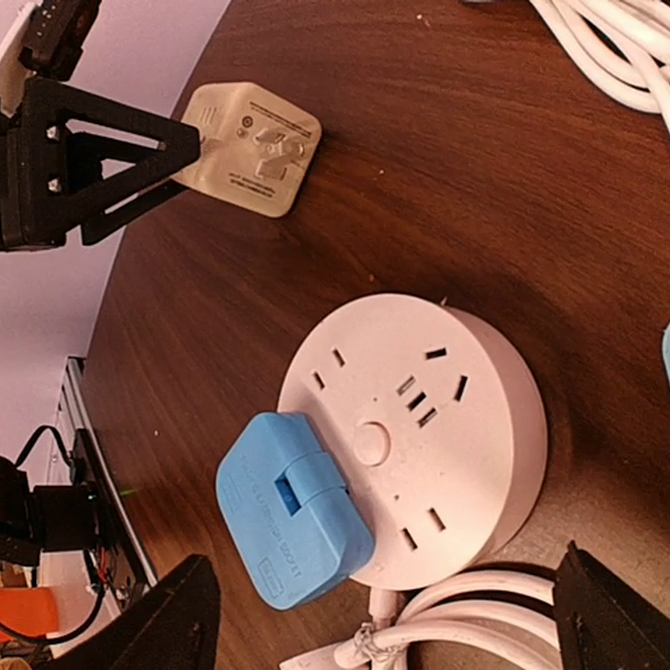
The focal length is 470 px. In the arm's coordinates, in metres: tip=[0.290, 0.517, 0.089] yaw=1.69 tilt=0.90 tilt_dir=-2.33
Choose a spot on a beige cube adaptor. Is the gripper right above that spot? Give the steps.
Beige cube adaptor: at (258, 140)
Going straight down, the gripper lands at: (479, 548)
Gap right in the image ≈ -0.093 m
Gap up in the image ≈ 0.170 m
Image right, in the arm's axes = (cos(yaw), sin(yaw)) = (cos(1.69), sin(1.69)) = (-0.119, 0.993)
Image up, in the arm's axes = (-sin(yaw), cos(yaw)) = (-0.993, -0.119)
Move = gap right × image right + gap up × image up = -0.093 × (-0.119, 0.993) + 0.170 × (-0.993, -0.119) = (-0.158, -0.113) m
New position = tip + move = (0.290, 0.517) + (-0.158, -0.113) = (0.132, 0.404) m
Length of the move = √((-0.158)² + (-0.113)²) = 0.194 m
Lined up (within 0.02 m)? 0.194 ≥ 0.02, so no
